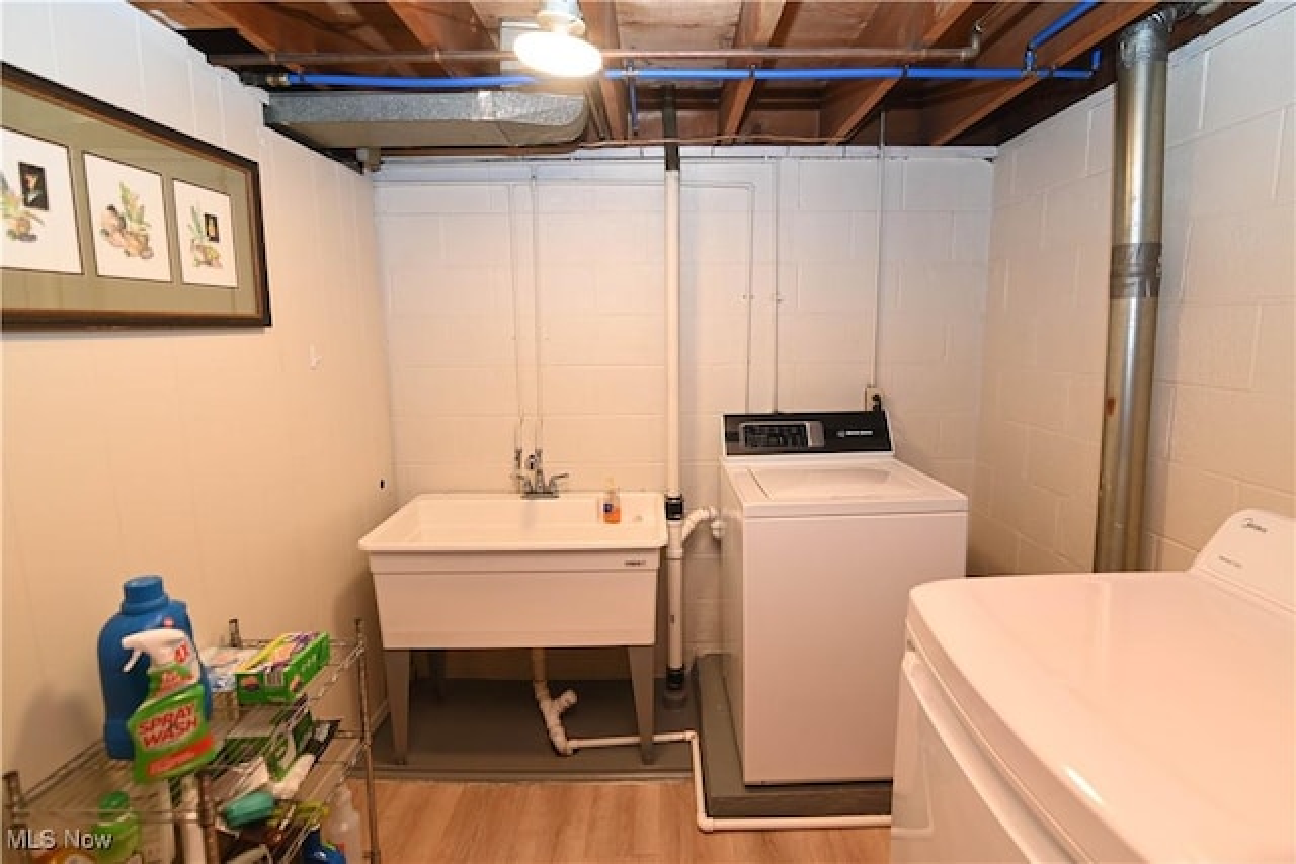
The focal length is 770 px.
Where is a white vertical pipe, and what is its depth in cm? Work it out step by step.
Pixel: (675, 432)
Edge pixels: (671, 164), (675, 682)
Size in pixels = √((675 - 671)² + (682 - 164)²) = 518 px
Physical size ≈ 157.3 cm
Depth = focal length × physical size / size in pixels = 770 × 157.3 / 518 = 233.8 cm
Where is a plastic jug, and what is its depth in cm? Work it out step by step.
Pixel: (116, 656)
Edge pixels: (112, 757), (154, 575)
Size in pixels = √((154 - 112)² + (757 - 575)²) = 187 px
Physical size ≈ 29.1 cm
Depth = focal length × physical size / size in pixels = 770 × 29.1 / 187 = 119.8 cm
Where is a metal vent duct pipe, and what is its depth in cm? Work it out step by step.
Pixel: (1135, 288)
Edge pixels: (1118, 567), (1151, 17)
Size in pixels = √((1151 - 1118)² + (567 - 17)²) = 551 px
Physical size ≈ 115.9 cm
Depth = focal length × physical size / size in pixels = 770 × 115.9 / 551 = 162.0 cm
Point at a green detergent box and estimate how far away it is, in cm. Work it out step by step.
Pixel: (282, 668)
Edge pixels: (239, 695), (327, 640)
Size in pixels = √((327 - 239)² + (695 - 640)²) = 104 px
Physical size ≈ 18.4 cm
Depth = focal length × physical size / size in pixels = 770 × 18.4 / 104 = 136.2 cm
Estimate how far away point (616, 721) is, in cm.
227.5
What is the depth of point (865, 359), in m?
2.412
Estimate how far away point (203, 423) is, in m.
1.523
